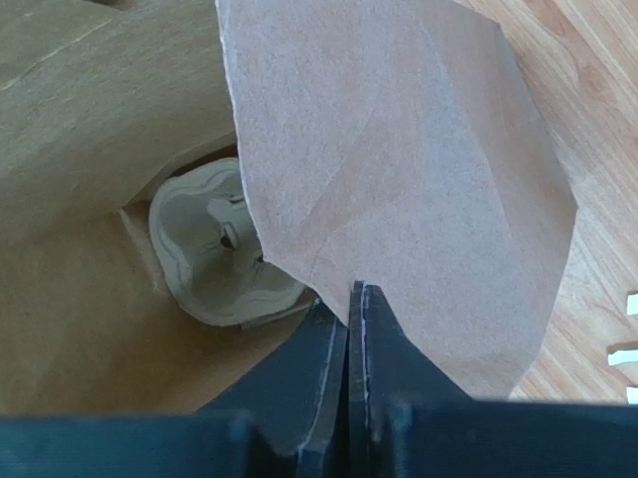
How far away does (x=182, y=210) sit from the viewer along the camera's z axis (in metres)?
0.454

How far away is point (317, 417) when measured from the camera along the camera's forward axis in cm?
7.6

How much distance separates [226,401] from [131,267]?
367mm

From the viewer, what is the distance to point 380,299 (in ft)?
0.422

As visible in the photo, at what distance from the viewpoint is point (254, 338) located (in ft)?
1.500

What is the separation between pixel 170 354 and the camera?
0.426m

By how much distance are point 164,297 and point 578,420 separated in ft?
1.408

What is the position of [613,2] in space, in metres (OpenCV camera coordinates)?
(0.177, -0.142, 0.377)

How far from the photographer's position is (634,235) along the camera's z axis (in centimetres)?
40.3

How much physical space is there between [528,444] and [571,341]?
430 mm

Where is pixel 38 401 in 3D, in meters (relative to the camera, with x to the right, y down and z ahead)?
(-0.144, 0.084, 0.344)

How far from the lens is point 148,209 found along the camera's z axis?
0.451m

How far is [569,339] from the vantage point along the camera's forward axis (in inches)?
16.88

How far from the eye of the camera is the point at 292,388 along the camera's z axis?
0.086m

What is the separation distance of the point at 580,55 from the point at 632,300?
6.29 inches

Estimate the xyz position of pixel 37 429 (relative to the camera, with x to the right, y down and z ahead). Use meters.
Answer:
(-0.015, 0.010, 0.035)
